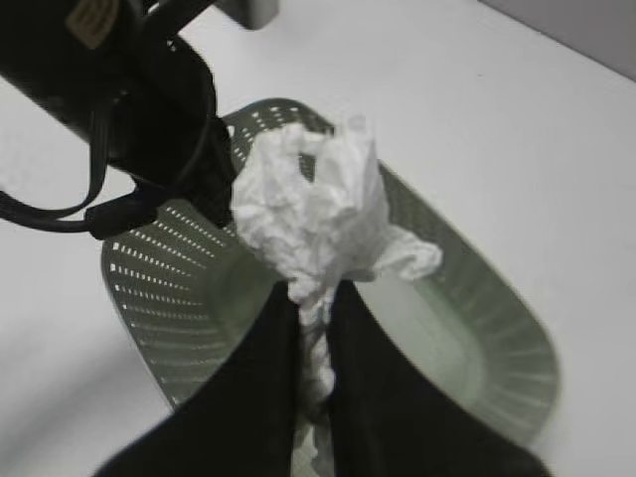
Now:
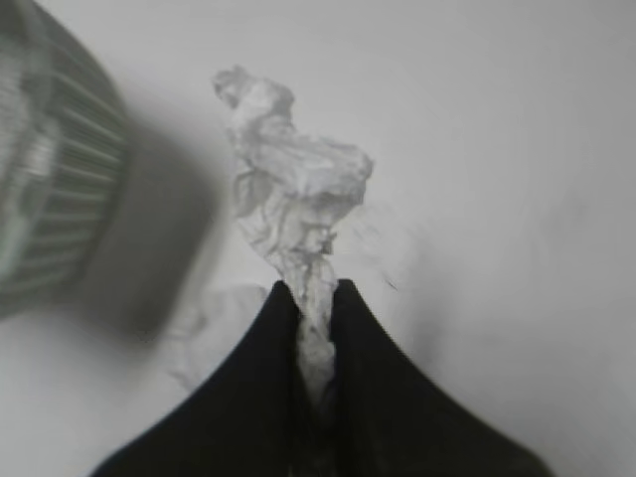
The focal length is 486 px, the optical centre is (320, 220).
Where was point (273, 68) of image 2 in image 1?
[550, 312]
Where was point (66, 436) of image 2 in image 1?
out of view
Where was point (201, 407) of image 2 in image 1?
on the gripper
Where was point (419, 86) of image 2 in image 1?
out of view
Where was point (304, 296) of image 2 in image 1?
moved
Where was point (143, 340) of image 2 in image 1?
out of view
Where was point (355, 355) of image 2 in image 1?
on the gripper
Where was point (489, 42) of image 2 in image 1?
out of view
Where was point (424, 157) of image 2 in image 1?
out of view
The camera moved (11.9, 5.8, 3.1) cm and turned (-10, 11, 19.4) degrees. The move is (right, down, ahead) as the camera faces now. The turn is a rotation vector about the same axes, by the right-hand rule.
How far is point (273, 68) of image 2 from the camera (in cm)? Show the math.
Same point in image 1: (550, 312)
Lens distortion: small
Corrected for the turn = (550, 312) rotated by (10, -11, -19.4) degrees = (447, 164)
Disparity in x = 447 − 273 = 174 px
Pixels from centre = 447 − 320 = 127 px
Depth = (focal length × move right − pixels from centre × move ahead) / disparity = (486 × 11.9 − 127 × 3.1) / 174 = (5783.4 − 393.7) / 174 = 5389.7 / 174 = 31.0 cm
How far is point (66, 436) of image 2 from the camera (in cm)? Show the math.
Same point in image 1: out of view, so can't triangulate
Depth ≈ 29.2 cm
